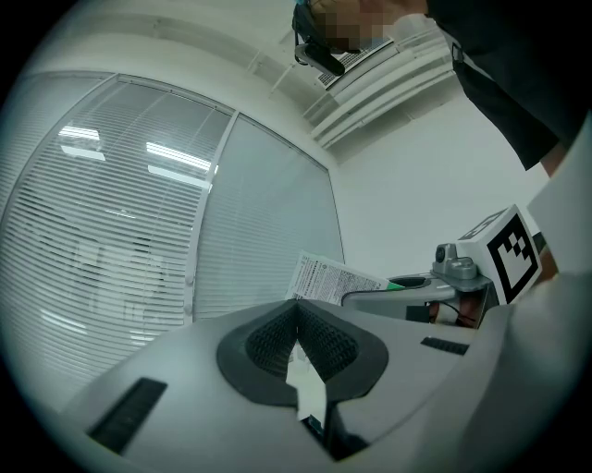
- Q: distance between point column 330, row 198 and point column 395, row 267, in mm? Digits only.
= 811
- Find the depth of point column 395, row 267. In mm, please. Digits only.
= 910
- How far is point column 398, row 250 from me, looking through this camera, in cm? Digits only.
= 92.5
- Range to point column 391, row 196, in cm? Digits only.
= 105.0
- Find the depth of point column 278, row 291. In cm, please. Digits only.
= 67.7
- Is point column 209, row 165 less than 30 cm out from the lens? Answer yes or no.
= no
